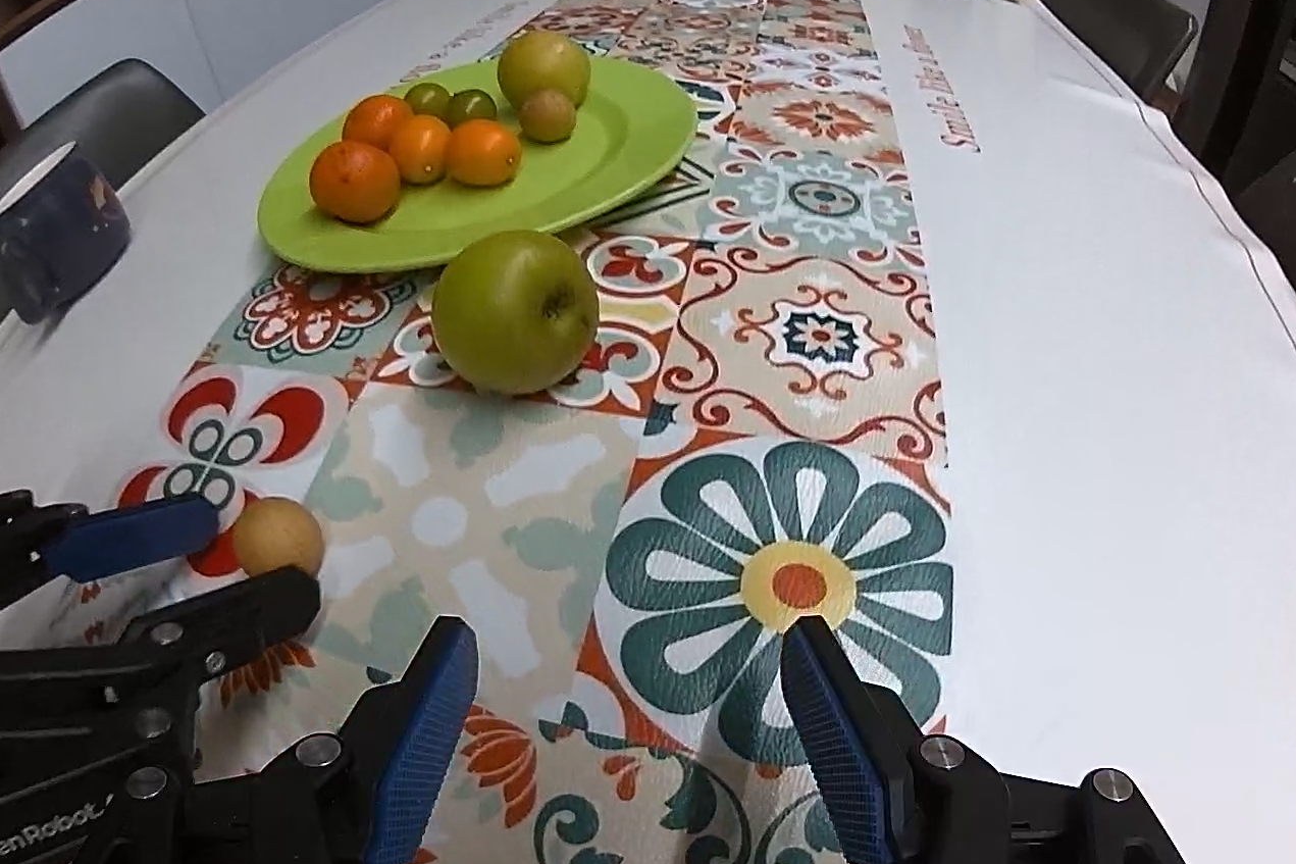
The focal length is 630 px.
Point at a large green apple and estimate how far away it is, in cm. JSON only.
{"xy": [516, 313], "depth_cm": 16.2}
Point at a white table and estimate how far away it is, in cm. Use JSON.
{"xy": [1131, 369], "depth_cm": 18.8}
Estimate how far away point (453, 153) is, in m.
0.244
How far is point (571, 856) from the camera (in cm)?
11.9
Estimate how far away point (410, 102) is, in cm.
29.0
